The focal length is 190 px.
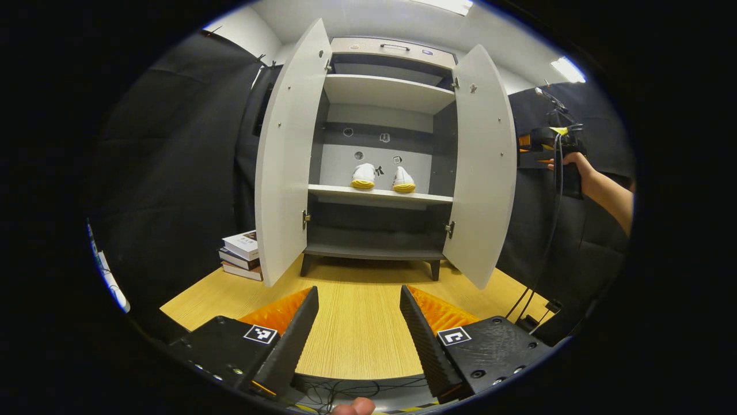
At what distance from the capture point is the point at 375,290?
53.8cm

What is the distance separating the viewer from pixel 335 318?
0.39m

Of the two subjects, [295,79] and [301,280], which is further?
[301,280]

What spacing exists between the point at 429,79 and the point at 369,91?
0.30 metres

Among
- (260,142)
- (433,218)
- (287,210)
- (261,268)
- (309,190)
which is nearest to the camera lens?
(260,142)

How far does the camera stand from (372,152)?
0.77 meters

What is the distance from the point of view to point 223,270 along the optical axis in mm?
457

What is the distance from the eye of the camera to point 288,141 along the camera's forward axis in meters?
0.33

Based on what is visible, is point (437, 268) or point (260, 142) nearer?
point (260, 142)

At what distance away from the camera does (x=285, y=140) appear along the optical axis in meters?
0.31

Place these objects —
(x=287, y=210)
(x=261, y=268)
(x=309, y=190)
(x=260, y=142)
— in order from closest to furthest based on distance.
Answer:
(x=260, y=142)
(x=261, y=268)
(x=287, y=210)
(x=309, y=190)

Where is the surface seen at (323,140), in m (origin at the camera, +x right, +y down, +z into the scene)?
(-0.190, -0.344, 0.737)

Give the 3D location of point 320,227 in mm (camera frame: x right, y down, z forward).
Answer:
(-200, 86, 761)

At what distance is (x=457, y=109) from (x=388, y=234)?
61.0 centimetres

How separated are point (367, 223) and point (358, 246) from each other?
23.8 centimetres

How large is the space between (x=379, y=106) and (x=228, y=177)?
2.871ft

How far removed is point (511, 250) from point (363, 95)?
1.50 metres

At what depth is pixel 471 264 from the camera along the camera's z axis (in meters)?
0.40

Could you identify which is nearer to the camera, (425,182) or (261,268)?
(261,268)

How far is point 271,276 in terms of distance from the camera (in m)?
0.30

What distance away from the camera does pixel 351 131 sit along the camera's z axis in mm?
735

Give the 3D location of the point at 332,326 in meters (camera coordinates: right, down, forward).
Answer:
(-0.084, 0.318, 0.354)

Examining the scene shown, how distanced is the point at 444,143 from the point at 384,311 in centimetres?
67.6
